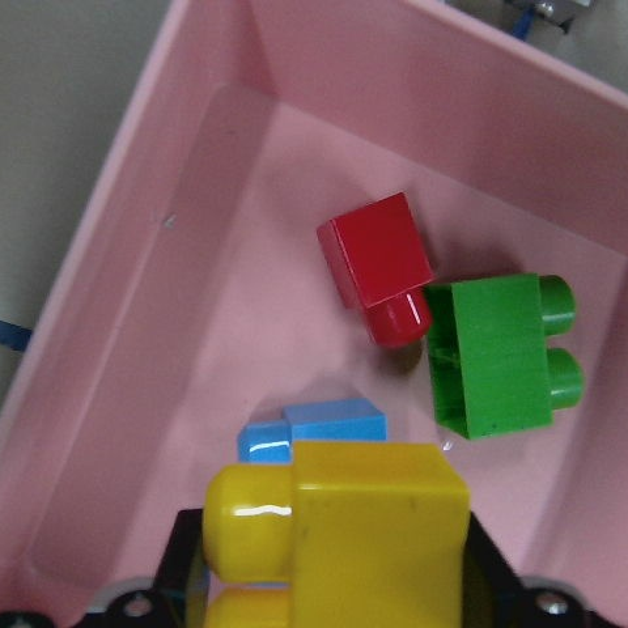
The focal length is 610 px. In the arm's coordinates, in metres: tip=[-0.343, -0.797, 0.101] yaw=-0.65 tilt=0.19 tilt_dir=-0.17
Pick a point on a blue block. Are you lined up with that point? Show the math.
Blue block: pixel (315, 429)
Going straight down, the gripper lands at: (333, 534)
Error right in the picture ~ 0.012 m (measured parallel to the ground, though from here the point appears left of the landing spot)
Error up in the picture ~ 0.011 m
Picture right, in the arm's axes = (cos(yaw), sin(yaw)) = (cos(-0.65), sin(-0.65)) = (0.796, -0.605)
Picture up, in the arm's axes = (-sin(yaw), cos(yaw)) = (0.605, 0.796)
Move = error right * picture right + error up * picture up = 0.012 * (0.796, -0.605) + 0.011 * (0.605, 0.796) = (0.016, 0.001) m
Target = tip + move = (-0.343, -0.797) + (0.016, 0.001) = (-0.327, -0.796) m
Length of the move = sqrt(0.016**2 + 0.001**2) = 0.016 m
Lined up (within 0.02 m)? 0.016 < 0.02, so yes
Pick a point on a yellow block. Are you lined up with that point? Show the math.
Yellow block: pixel (342, 530)
Going straight down, the gripper lands at: (333, 534)
Error right in the picture ~ -0.005 m
Error up in the picture ~ 0.014 m
Picture right, in the arm's axes = (cos(yaw), sin(yaw)) = (cos(-0.65), sin(-0.65)) = (0.796, -0.605)
Picture up, in the arm's axes = (-sin(yaw), cos(yaw)) = (0.605, 0.796)
Move = error right * picture right + error up * picture up = -0.005 * (0.796, -0.605) + 0.014 * (0.605, 0.796) = (0.004, 0.014) m
Target = tip + move = (-0.343, -0.797) + (0.004, 0.014) = (-0.339, -0.783) m
Length of the move = sqrt(0.004**2 + 0.014**2) = 0.015 m
Lined up (within 0.02 m)? 0.015 < 0.02, so yes
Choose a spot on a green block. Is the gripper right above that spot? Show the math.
Green block: pixel (499, 355)
Going straight down, the gripper lands at: (333, 534)
Error right in the picture ~ 0.085 m
Error up in the picture ~ 0.039 m
Picture right, in the arm's axes = (cos(yaw), sin(yaw)) = (cos(-0.65), sin(-0.65)) = (0.796, -0.605)
Picture up, in the arm's axes = (-sin(yaw), cos(yaw)) = (0.605, 0.796)
Move = error right * picture right + error up * picture up = 0.085 * (0.796, -0.605) + 0.039 * (0.605, 0.796) = (0.091, -0.020) m
Target = tip + move = (-0.343, -0.797) + (0.091, -0.020) = (-0.252, -0.817) m
Length of the move = sqrt(0.091**2 + (-0.020)**2) = 0.093 m
Lined up (within 0.02 m)? 0.093 >= 0.02, so no
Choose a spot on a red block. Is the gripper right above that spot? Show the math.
Red block: pixel (377, 262)
Going straight down, the gripper lands at: (333, 534)
Error right in the picture ~ 0.036 m
Error up in the picture ~ 0.076 m
Picture right, in the arm's axes = (cos(yaw), sin(yaw)) = (cos(-0.65), sin(-0.65)) = (0.796, -0.605)
Picture up, in the arm's axes = (-sin(yaw), cos(yaw)) = (0.605, 0.796)
Move = error right * picture right + error up * picture up = 0.036 * (0.796, -0.605) + 0.076 * (0.605, 0.796) = (0.075, 0.039) m
Target = tip + move = (-0.343, -0.797) + (0.075, 0.039) = (-0.268, -0.758) m
Length of the move = sqrt(0.075**2 + 0.039**2) = 0.085 m
Lined up (within 0.02 m)? 0.085 >= 0.02, so no
